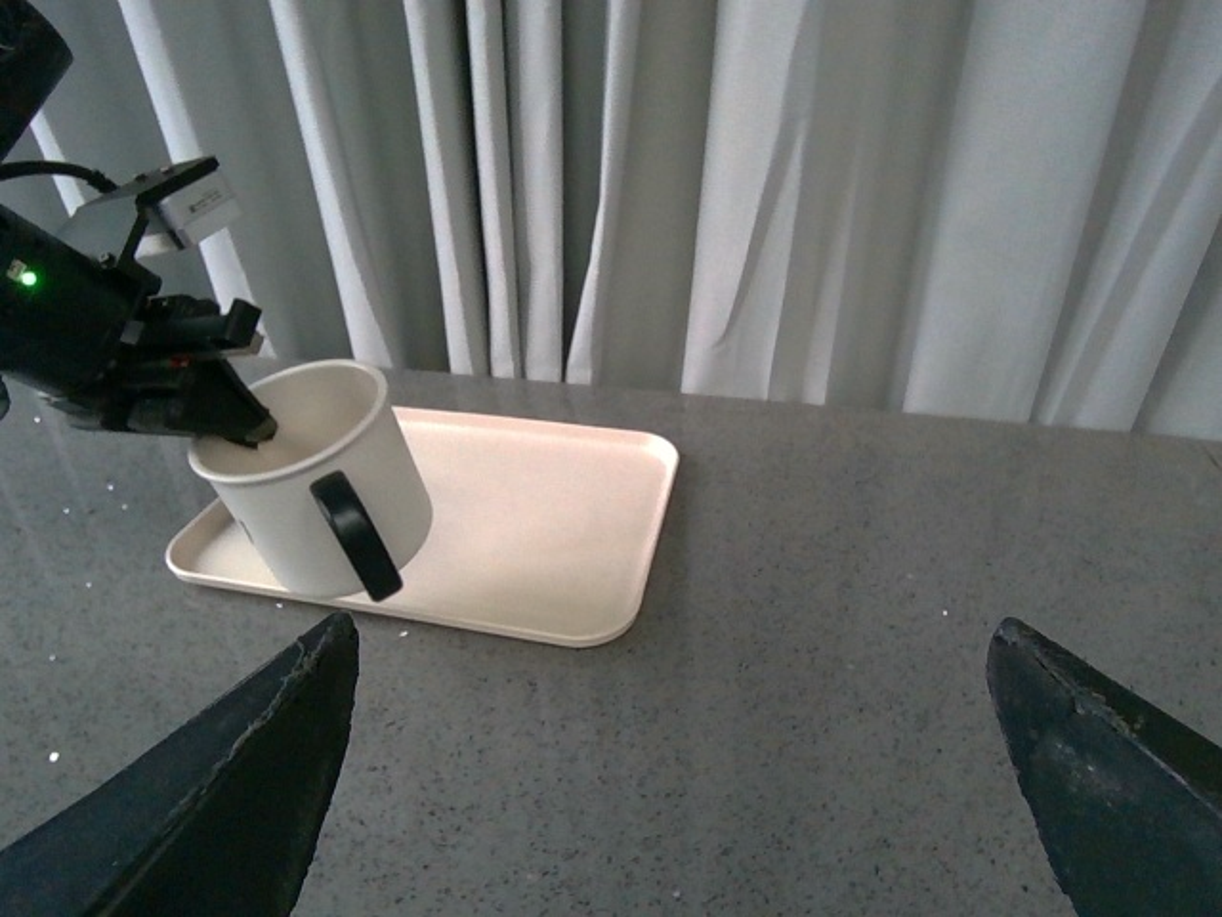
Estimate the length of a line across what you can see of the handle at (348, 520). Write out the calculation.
True size ≈ 6.5 cm
Opposite edges: (324, 475), (390, 594)
Size in the image = sqrt((390 - 324)^2 + (594 - 475)^2) = 136 px
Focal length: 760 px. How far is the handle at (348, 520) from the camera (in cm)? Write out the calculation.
Depth = focal length * true size / size in the image = 760 * 6.5 / 136 = 36.3 cm
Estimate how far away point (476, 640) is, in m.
0.43
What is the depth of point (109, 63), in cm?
65.2
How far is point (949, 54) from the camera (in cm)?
50.8
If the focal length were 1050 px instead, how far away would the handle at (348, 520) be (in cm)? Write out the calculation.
Depth = focal length * true size / size in the image = 1050 * 6.5 / 136 = 50.2 cm
